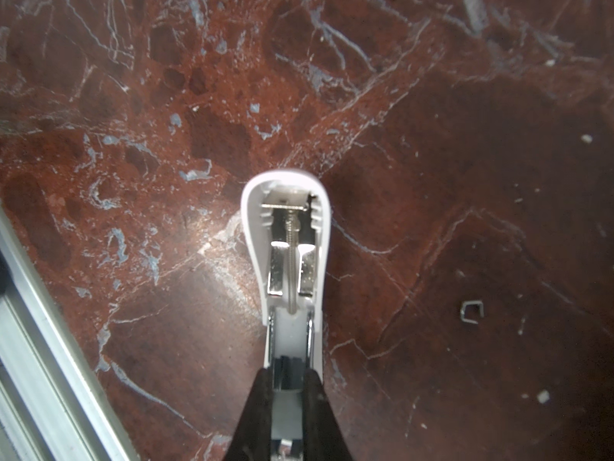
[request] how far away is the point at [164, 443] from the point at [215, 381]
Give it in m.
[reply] 0.042 m
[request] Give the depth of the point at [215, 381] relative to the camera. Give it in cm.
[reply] 12.1 cm
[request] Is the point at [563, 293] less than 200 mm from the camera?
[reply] yes
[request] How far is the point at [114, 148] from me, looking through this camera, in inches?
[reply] 4.6 in
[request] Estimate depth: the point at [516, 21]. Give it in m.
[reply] 0.110 m
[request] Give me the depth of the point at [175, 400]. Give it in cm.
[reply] 12.2 cm
